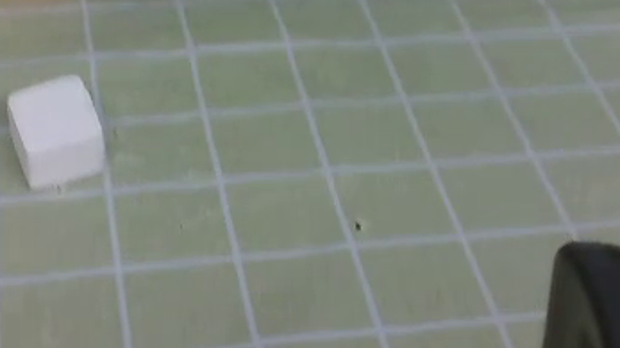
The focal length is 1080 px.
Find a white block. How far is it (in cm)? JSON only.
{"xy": [54, 124], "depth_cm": 44.2}
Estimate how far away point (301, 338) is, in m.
0.405
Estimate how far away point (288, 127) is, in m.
0.486
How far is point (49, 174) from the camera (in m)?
0.445
